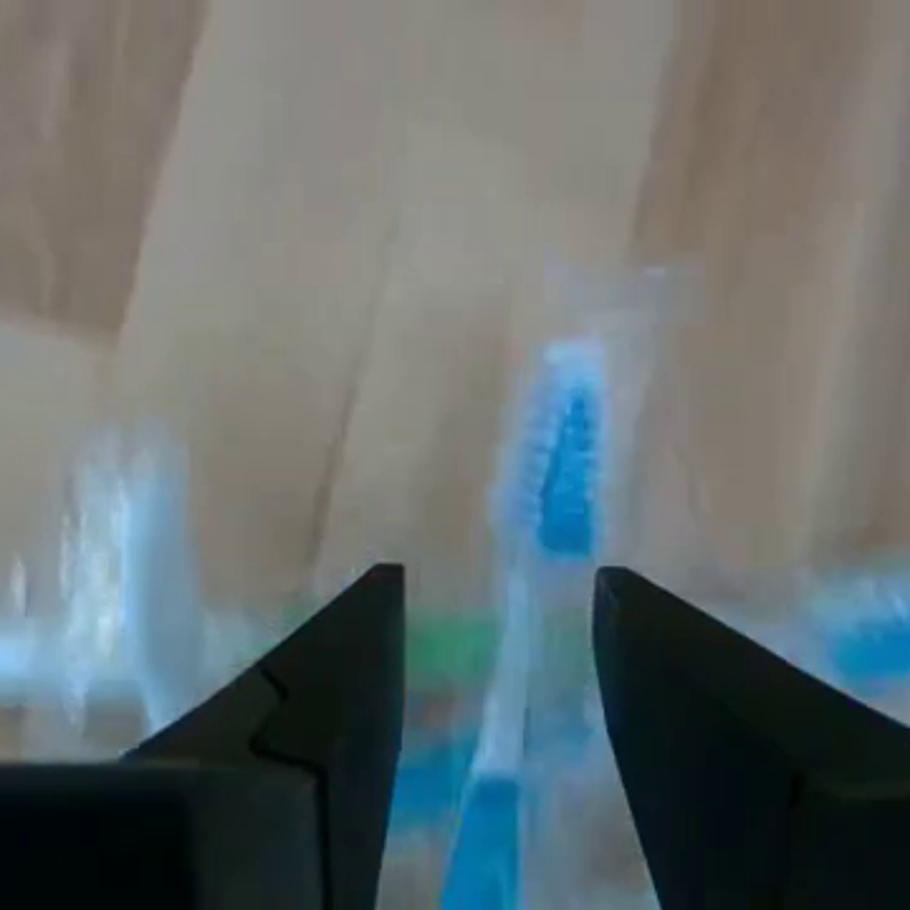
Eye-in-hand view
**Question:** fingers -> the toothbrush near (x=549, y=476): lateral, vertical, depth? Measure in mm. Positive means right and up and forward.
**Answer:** (12, 0, 42)

